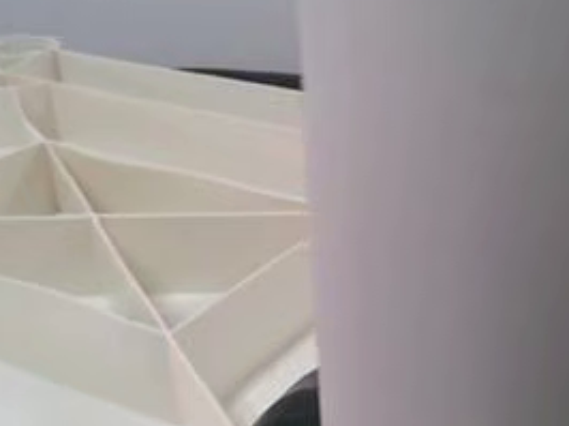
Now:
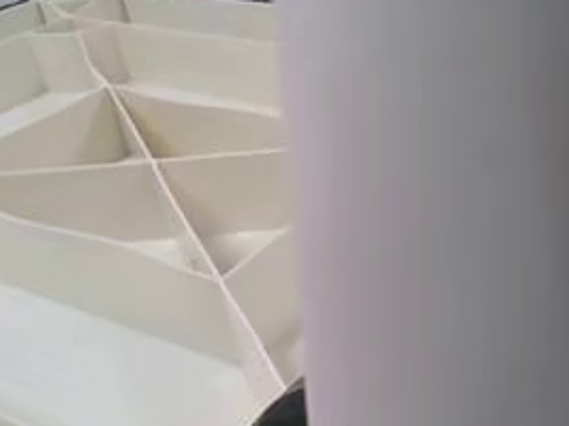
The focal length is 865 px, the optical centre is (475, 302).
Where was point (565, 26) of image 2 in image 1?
out of view
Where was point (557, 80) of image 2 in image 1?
out of view
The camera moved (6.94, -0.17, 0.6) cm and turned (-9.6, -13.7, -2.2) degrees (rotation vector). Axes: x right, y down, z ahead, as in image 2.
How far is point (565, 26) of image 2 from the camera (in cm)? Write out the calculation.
Match in image 1: out of view, so can't triangulate
Depth by eye ≈ 4.0 cm
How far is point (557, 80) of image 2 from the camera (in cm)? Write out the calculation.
Match in image 1: out of view, so can't triangulate
Depth by eye ≈ 4.1 cm
